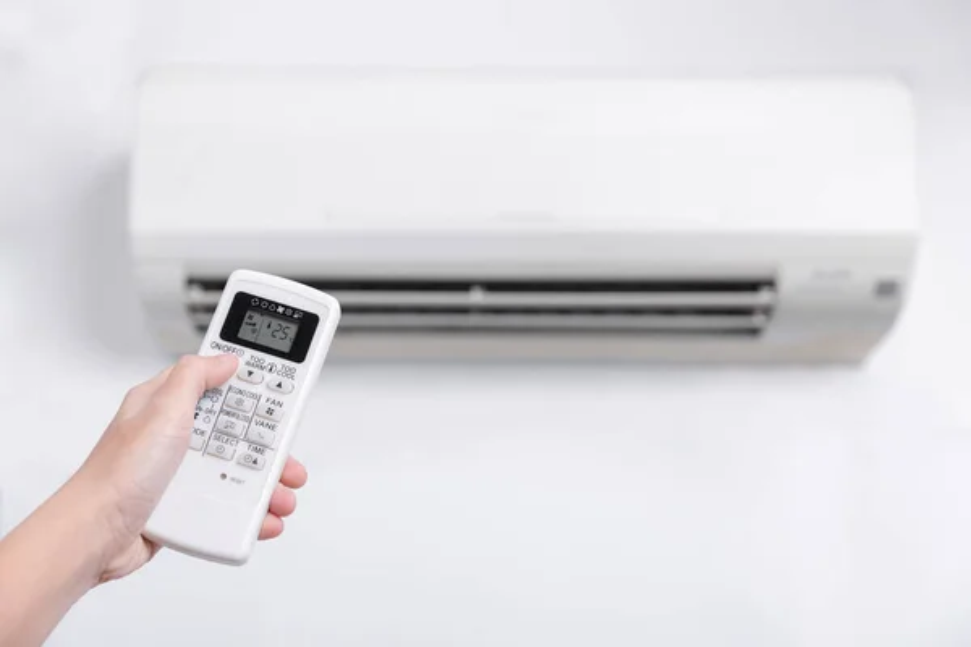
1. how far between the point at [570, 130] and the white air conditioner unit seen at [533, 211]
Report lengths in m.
0.09 m or so.
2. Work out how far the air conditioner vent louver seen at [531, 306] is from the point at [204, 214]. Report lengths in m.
About 0.34 m apart.
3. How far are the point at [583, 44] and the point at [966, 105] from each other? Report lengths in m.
Around 0.43 m, point to point.
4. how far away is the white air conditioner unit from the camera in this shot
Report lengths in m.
Depth: 1.55 m.
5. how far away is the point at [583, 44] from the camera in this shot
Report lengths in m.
That's 1.76 m.
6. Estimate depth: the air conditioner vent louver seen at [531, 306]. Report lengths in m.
Roughly 1.61 m.
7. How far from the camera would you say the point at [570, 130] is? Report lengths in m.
I'd say 1.55 m.
